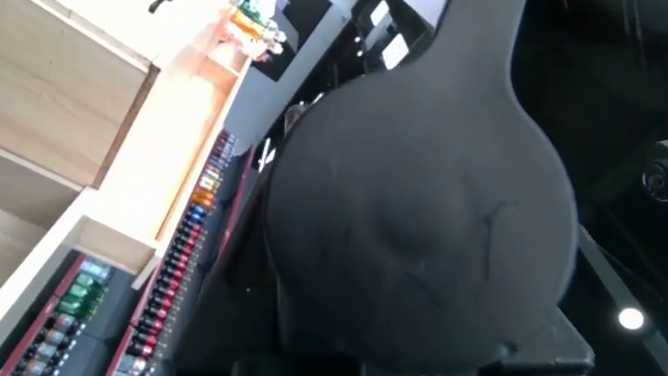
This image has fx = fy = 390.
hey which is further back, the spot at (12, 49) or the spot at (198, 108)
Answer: The spot at (198, 108) is the more distant one.
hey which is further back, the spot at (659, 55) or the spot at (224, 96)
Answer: The spot at (659, 55) is the more distant one.
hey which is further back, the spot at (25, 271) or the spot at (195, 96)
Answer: The spot at (195, 96) is the more distant one.
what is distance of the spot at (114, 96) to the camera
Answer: 0.65 m.
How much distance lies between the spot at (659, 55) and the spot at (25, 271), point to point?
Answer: About 4.61 m.
